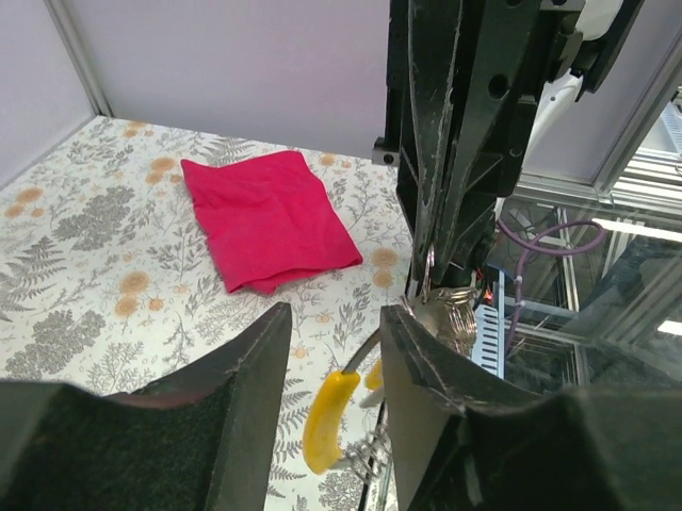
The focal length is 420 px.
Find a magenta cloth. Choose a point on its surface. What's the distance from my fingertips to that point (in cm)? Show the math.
Where the fingertips would meet: pixel (333, 312), depth ≈ 14.9 cm
Magenta cloth: pixel (273, 228), depth ≈ 61.0 cm
Forward = object depth − fingertip depth = 61.0 − 14.9 = 46.1 cm
Right of the fingertips ≈ -9.9 cm
Down from the fingertips ≈ -6.6 cm
Total distance = √(forward² + right² + down²) = √(46.1² + (-9.9)² + (-6.6)²) = 47.6 cm
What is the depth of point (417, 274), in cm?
16.3
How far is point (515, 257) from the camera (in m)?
0.625
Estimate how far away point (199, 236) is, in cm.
63.5
